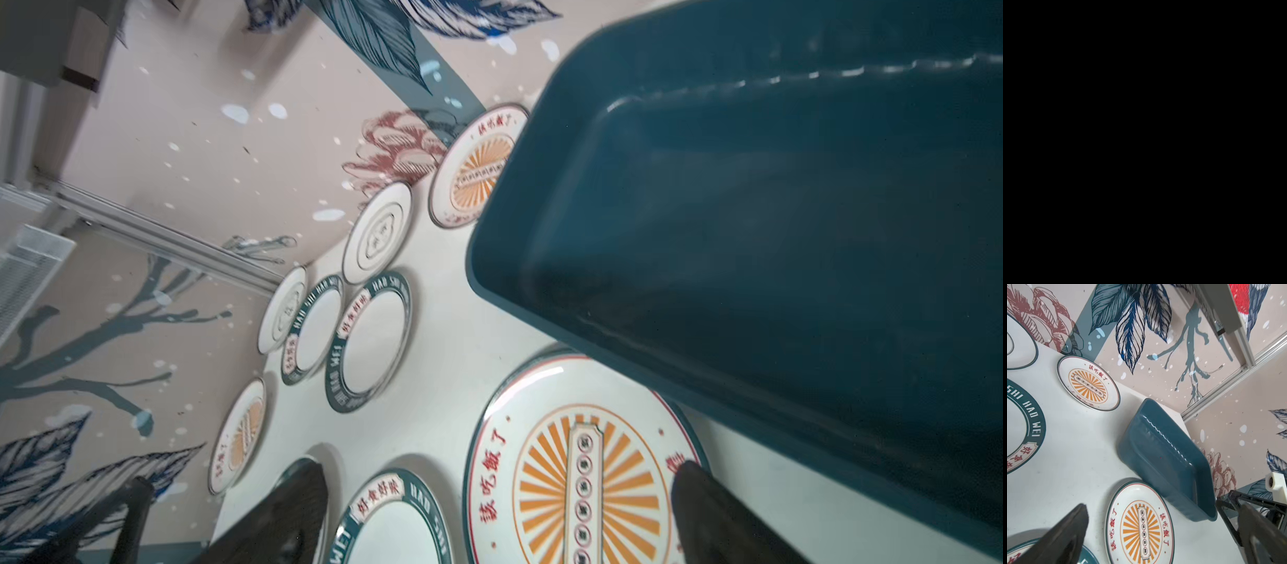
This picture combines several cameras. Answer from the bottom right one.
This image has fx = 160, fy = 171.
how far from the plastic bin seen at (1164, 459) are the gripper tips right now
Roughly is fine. Close to 435 mm.
